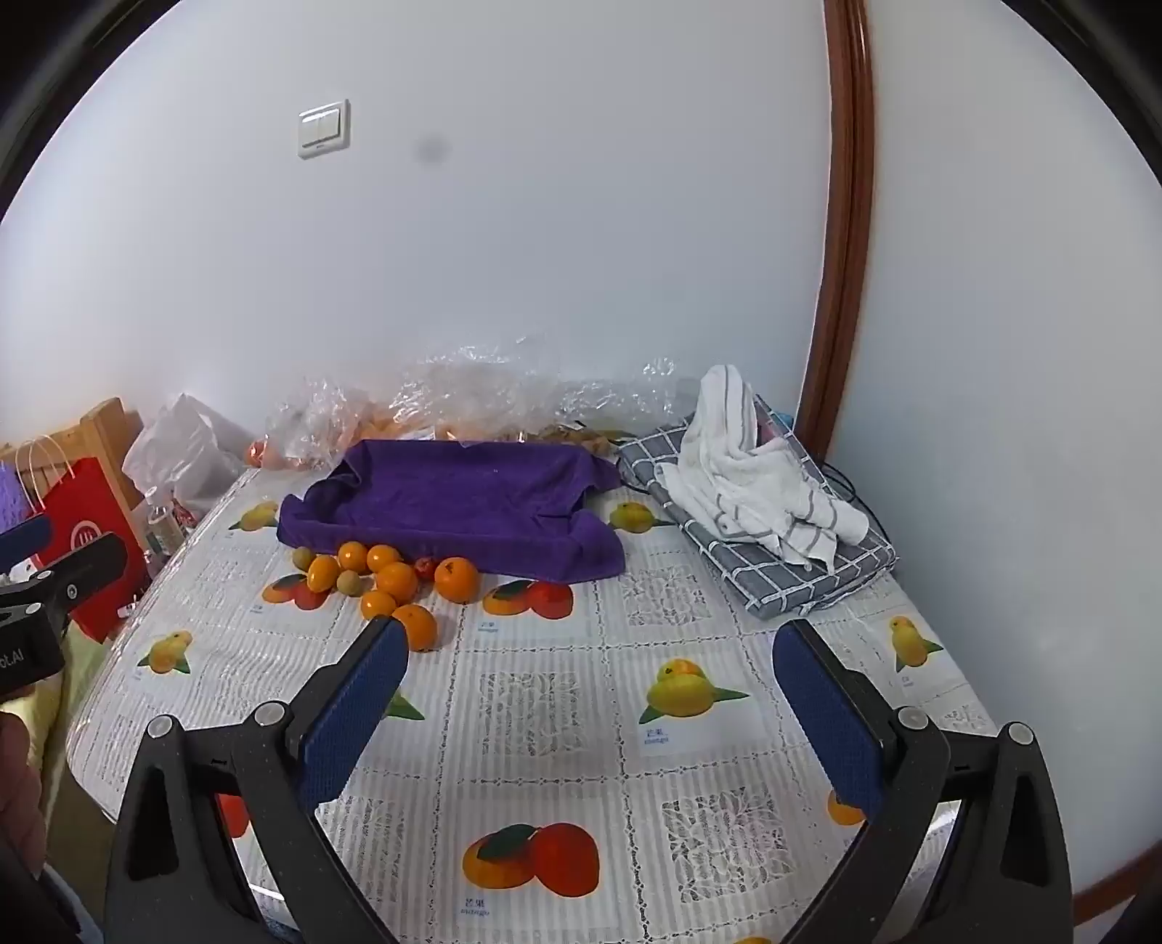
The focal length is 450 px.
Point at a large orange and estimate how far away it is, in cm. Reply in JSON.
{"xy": [457, 578], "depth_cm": 38.3}
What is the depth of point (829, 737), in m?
0.071
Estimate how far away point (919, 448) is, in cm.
47.7
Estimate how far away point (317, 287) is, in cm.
55.8
